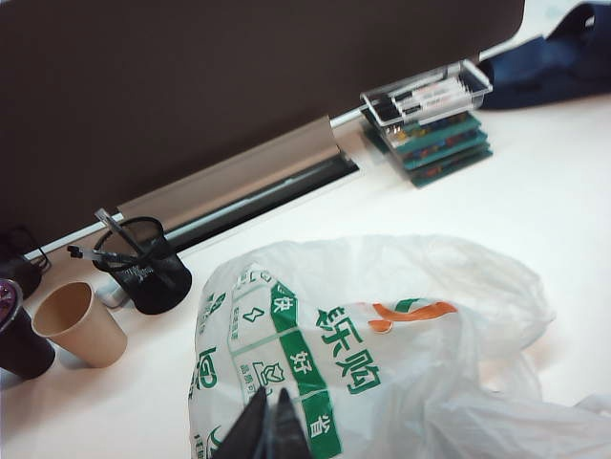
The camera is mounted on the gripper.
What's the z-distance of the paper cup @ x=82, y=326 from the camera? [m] The depth is 0.478 metres.
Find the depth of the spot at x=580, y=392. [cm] It's 39.9 centimetres away.
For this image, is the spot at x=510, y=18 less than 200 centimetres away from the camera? Yes.
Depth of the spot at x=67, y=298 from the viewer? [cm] Looks like 52.0 centimetres.
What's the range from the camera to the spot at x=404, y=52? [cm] Looks like 74.0 centimetres.
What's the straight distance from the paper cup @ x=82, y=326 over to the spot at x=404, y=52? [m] About 0.633 metres apart.
